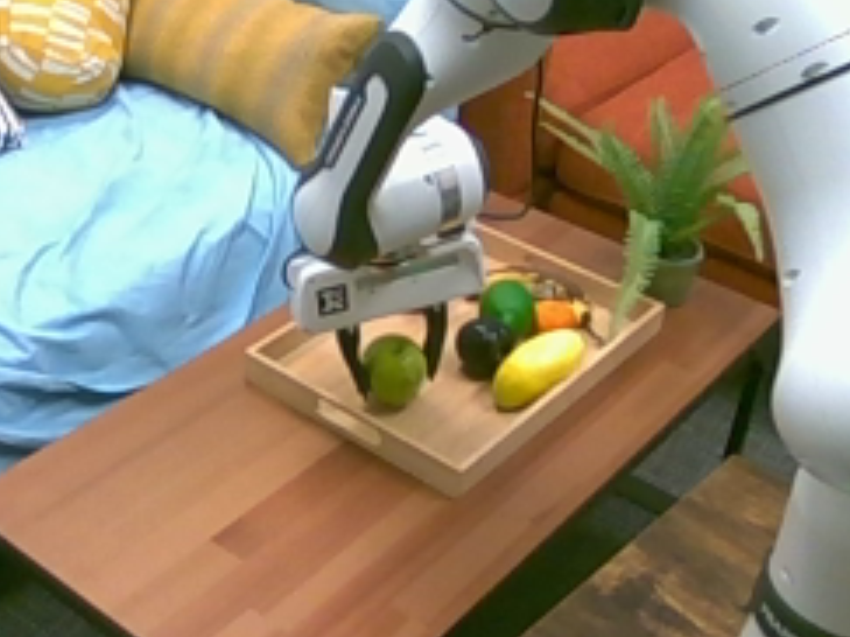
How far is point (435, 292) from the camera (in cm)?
139.5
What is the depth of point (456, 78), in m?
1.050
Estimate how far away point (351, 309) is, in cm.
138.3
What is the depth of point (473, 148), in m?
1.220
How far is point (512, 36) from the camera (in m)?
1.020
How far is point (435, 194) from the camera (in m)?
1.202
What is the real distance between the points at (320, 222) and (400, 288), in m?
0.217
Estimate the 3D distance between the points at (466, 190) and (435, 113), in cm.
15.5
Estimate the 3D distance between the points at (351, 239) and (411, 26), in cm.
19.7
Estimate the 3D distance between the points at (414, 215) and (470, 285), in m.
0.226
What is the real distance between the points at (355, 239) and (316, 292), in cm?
19.1
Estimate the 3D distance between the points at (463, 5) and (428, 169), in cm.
20.6
